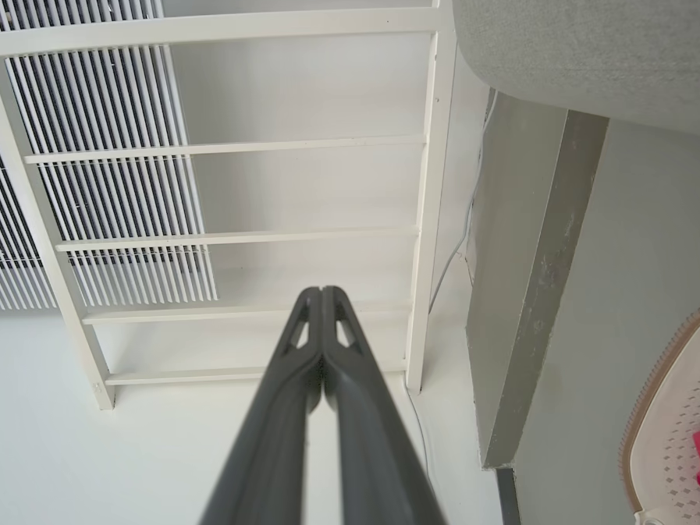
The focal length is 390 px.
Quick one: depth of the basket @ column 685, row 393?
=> ~424 millimeters
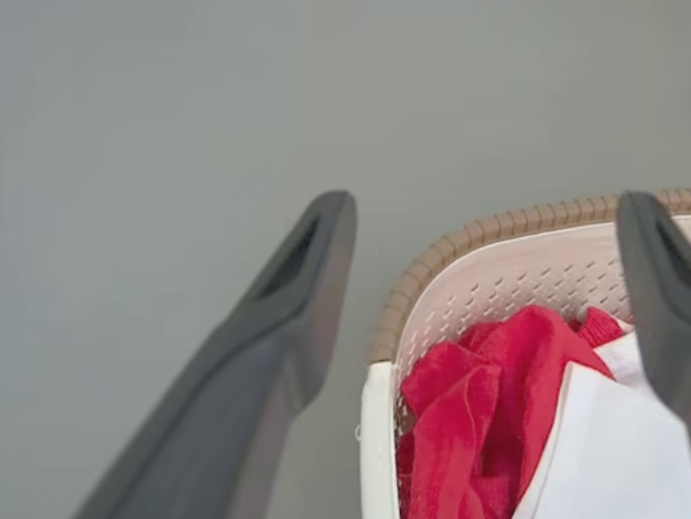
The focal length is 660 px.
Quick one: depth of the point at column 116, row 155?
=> ~439 millimeters
